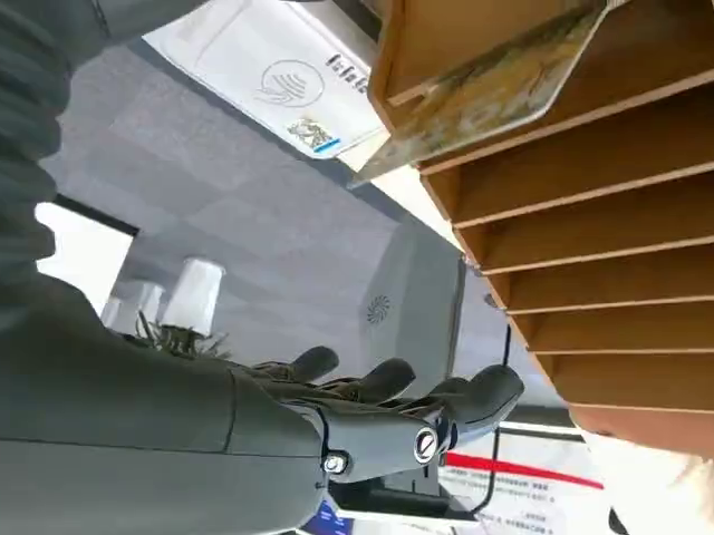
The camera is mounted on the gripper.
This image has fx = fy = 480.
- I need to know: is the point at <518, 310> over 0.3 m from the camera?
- no
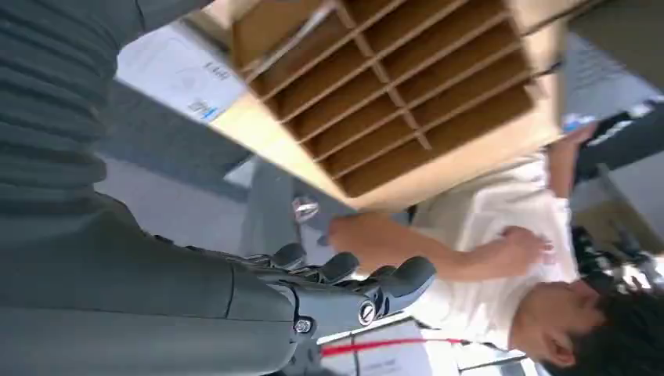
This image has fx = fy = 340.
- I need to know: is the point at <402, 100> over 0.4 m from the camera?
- no
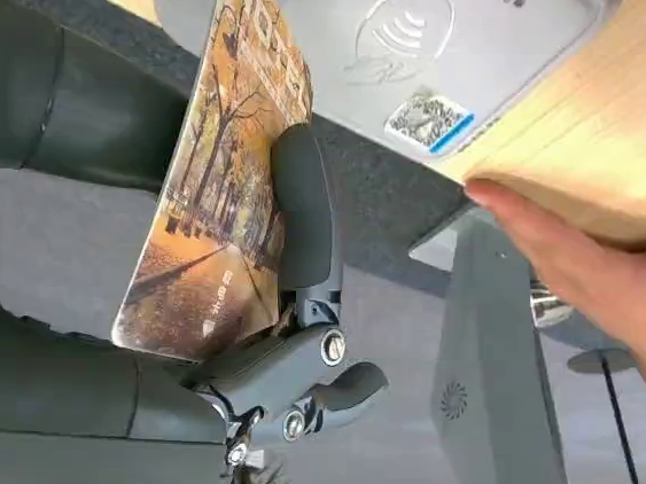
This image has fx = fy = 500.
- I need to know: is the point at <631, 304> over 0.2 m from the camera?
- yes
